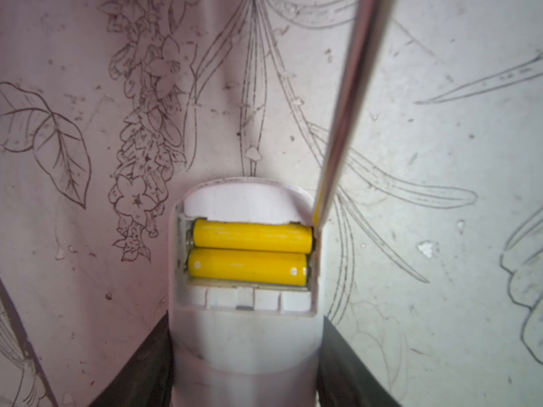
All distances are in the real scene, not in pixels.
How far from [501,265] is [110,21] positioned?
17.6 cm

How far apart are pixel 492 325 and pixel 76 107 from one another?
18.8 centimetres

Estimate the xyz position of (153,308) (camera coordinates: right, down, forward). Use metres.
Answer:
(-0.054, 0.045, 0.100)

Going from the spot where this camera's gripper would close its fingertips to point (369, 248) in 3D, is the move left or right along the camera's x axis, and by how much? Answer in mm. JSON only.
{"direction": "right", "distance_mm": 50}

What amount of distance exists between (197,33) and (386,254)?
110 mm

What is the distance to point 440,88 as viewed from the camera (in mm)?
89

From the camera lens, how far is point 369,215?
9.5 centimetres

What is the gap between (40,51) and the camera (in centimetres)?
8.6

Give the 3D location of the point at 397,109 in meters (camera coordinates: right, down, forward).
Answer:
(0.045, -0.032, 0.090)

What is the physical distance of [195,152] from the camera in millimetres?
91

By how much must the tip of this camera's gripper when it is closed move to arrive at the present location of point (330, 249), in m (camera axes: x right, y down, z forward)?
(0.035, -0.032, 0.002)

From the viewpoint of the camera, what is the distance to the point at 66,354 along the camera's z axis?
10.3 cm

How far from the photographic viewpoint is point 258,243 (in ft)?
0.268

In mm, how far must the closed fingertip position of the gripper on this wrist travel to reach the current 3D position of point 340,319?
41

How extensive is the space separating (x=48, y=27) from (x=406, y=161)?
0.155 m

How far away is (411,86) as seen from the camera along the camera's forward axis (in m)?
0.089

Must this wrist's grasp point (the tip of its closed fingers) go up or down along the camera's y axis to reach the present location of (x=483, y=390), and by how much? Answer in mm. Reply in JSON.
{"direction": "down", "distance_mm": 20}

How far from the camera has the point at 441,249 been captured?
0.096 metres

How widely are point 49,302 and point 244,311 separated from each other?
0.101m

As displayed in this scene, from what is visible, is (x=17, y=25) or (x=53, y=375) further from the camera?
(x=53, y=375)

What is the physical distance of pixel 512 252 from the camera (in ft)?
0.316

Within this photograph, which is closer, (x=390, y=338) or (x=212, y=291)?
(x=212, y=291)

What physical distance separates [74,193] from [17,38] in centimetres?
6.8

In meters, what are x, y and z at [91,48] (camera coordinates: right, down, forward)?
(-0.075, -0.061, 0.086)
